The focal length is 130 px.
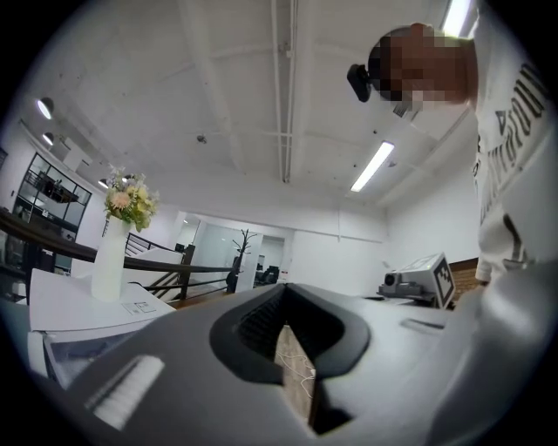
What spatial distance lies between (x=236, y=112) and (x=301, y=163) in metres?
1.65

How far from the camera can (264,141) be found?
2.47 metres

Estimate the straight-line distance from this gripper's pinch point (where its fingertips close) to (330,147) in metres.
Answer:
2.76

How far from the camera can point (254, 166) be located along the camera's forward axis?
3242 millimetres

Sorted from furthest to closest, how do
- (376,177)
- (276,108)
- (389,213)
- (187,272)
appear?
(389,213) → (376,177) → (276,108) → (187,272)

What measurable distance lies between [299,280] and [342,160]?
275.9cm

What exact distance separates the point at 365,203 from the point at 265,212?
8.898 ft

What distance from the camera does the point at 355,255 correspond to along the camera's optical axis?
9.401ft

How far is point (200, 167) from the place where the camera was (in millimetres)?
3456

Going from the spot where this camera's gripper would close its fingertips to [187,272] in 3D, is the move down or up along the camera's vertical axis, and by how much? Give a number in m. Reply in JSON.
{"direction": "down", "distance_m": 0.510}

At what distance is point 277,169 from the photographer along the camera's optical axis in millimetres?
3202

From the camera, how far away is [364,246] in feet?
9.60

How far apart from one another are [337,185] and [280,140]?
1.86 m

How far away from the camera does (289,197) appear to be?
3.27 m

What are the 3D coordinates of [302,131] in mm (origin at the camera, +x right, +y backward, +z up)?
(361, -2014, 1564)

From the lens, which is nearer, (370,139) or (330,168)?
(370,139)

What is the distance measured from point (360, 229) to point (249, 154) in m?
3.28

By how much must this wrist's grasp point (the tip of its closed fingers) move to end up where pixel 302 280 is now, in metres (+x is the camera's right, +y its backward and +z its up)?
(0.435, -2.647, -1.294)

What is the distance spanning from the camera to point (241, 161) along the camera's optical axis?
3076mm

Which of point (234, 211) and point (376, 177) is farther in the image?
point (234, 211)

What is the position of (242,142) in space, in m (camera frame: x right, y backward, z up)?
(-0.857, -2.551, 1.710)

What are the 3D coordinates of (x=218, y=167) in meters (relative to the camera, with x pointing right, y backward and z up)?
(-1.859, -3.458, 1.550)

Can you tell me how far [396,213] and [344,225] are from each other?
1468 millimetres

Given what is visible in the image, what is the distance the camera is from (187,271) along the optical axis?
1188mm

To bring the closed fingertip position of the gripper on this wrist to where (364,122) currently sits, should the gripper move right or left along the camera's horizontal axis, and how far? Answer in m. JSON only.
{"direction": "right", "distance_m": 1.304}

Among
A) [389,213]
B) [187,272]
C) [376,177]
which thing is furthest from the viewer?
[389,213]
